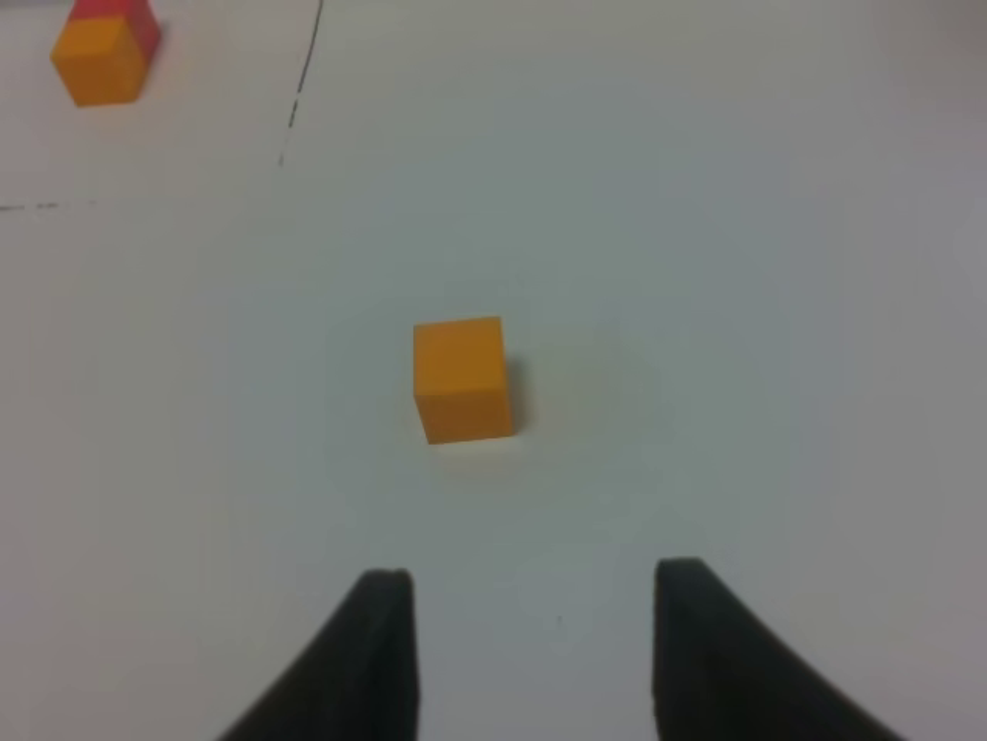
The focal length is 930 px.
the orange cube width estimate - 39 mm.
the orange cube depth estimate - 390 mm.
